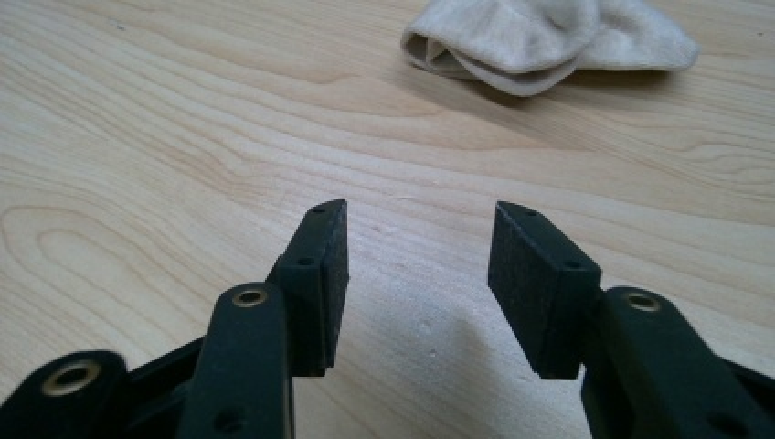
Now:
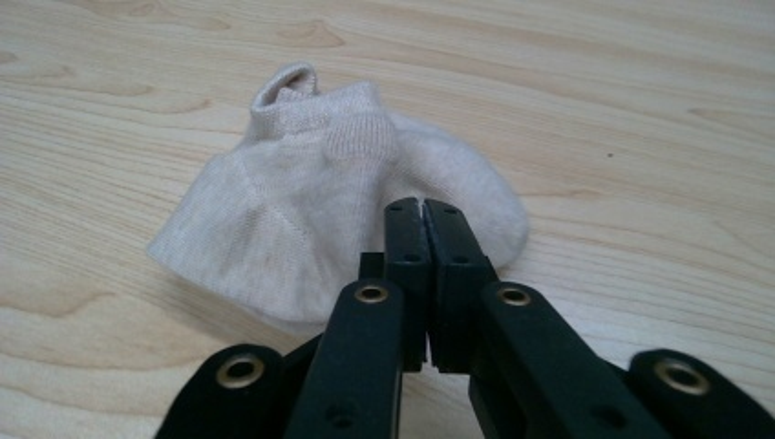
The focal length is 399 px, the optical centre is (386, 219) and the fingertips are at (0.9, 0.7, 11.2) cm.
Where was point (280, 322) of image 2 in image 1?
[510, 78]
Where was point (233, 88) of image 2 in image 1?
out of view
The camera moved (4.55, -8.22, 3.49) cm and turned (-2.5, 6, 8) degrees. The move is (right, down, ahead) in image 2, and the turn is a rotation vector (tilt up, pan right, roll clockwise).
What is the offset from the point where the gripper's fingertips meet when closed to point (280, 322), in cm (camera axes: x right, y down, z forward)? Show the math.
In image 1: (510, 78)
Lens distortion: small
Without the rotation = (510, 78) rotated by (2.5, -6, -8) degrees = (446, 49)
Shift in y = 49 - 322 = -273 px
Pixels from centre = 49 - 219 = -170 px
Depth = (focal length · move down - pixels from centre · move ahead) / shift = (399 · (-8.22) - (-170) · 3.49) / (-273) = (-3279.78 - (-593.3)) / (-273) = -2686.48 / (-273) = 9.8 cm
Right of the camera = (x - centre x) · depth / focal length = (280 - 386) · 9.8 / 399 = -2.6 cm
Down from the camera = (y - centre y) · depth / focal length = (322 - 219) · 9.8 / 399 = 2.5 cm
Offset = (right, down, depth) - fingertips = (-2.6, 2.5, 9.8) - (0.9, 0.7, 11.2) = (-3.5, 1.8, -1.4) cm
Between the fingers? maybe
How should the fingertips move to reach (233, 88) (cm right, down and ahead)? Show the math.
In image 1: out of view, so can't triangulate
Estimated depth ≈ 19.6 cm
Right of the camera = (x - centre x) · depth / focal length = (233 - 386) · 19.6 / 399 = -7.5 cm
Down from the camera = (y - centre y) · depth / focal length = (88 - 219) · 19.6 / 399 = -6.4 cm
Offset = (right, down, depth) - fingertips = (-7.5, -6.4, 19.6) - (0.9, 0.7, 11.2) = (-8.4, -7.1, 8.4) cm
Between the fingers? no
